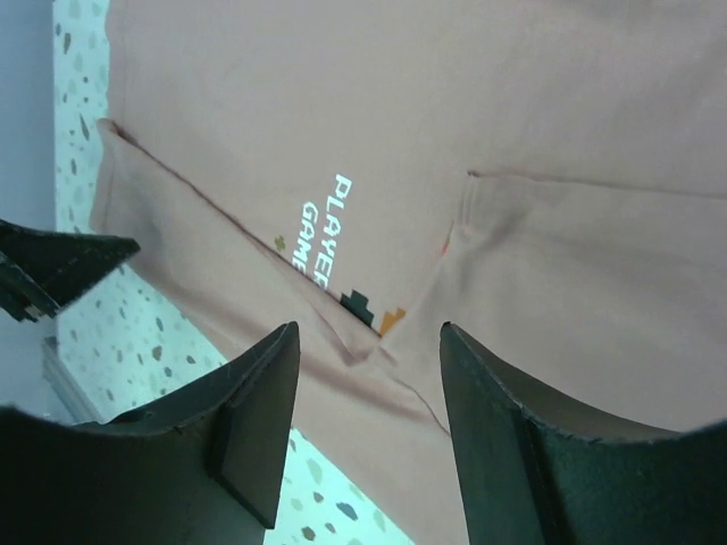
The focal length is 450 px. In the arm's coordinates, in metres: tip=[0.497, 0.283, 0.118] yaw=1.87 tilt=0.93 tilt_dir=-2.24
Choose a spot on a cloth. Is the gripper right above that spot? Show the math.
Cloth: at (539, 139)
Going straight down, the gripper lands at: (488, 290)
Error right in the picture ~ 0.023 m
Error up in the picture ~ 0.072 m
Picture right, in the arm's axes = (cos(yaw), sin(yaw)) = (cos(1.87), sin(1.87)) = (-0.295, 0.956)
Picture up, in the arm's axes = (-sin(yaw), cos(yaw)) = (-0.956, -0.295)
Move = error right * picture right + error up * picture up = 0.023 * (-0.295, 0.956) + 0.072 * (-0.956, -0.295) = (-0.076, 0.001) m
New position = tip + move = (0.497, 0.283) + (-0.076, 0.001) = (0.421, 0.284) m
Distance to move = sqrt((-0.076)**2 + 0.001**2) = 0.076 m
Lined up (within 0.02 m)? 0.076 >= 0.02, so no
